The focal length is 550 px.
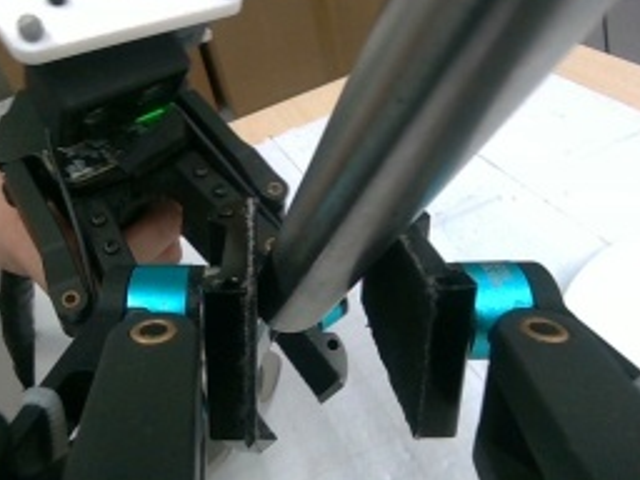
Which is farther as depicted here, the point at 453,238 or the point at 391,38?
the point at 453,238

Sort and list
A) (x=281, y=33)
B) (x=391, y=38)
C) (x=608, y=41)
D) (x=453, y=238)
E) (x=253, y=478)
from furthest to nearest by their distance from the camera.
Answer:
1. (x=608, y=41)
2. (x=281, y=33)
3. (x=453, y=238)
4. (x=253, y=478)
5. (x=391, y=38)

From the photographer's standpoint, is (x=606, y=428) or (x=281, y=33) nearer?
(x=606, y=428)

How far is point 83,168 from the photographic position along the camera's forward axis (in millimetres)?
176

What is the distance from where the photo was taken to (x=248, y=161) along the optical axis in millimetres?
198

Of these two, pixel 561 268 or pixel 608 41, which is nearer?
pixel 561 268

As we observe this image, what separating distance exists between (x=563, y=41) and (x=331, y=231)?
3.7cm

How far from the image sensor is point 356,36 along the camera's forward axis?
6.405 ft

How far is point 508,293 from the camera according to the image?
0.263 ft

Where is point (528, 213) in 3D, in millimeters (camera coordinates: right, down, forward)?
(144, -19, 397)

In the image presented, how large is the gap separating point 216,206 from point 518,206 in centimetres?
27.7

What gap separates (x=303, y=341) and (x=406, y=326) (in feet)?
0.274

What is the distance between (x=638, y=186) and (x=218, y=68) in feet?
5.342

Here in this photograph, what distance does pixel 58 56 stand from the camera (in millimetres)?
141

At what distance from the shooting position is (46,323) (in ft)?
1.271

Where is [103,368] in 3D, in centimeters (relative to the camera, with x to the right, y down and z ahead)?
(-2.4, 1.4, 5.9)

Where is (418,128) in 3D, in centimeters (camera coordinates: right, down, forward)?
(1.0, -1.2, 5.9)

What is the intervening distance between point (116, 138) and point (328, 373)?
10.7cm

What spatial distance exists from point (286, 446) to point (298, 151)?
0.289 meters

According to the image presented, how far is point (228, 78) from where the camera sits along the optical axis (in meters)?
1.832

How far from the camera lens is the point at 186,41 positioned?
178 mm

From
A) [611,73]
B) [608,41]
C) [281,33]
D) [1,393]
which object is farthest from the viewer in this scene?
[608,41]

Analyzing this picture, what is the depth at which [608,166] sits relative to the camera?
0.420 meters
